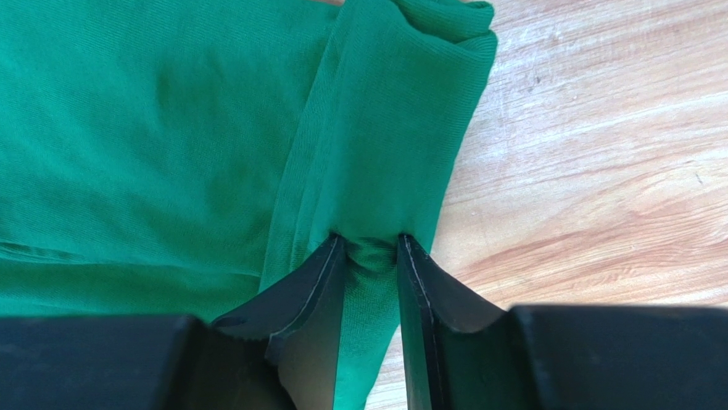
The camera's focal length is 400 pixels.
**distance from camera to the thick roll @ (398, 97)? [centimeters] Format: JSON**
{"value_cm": 12.6}

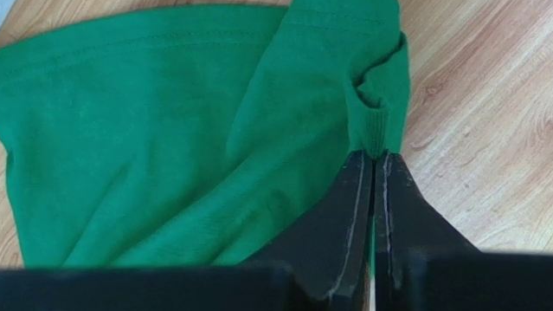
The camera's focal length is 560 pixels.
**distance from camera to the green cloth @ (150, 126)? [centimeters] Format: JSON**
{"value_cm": 30.6}

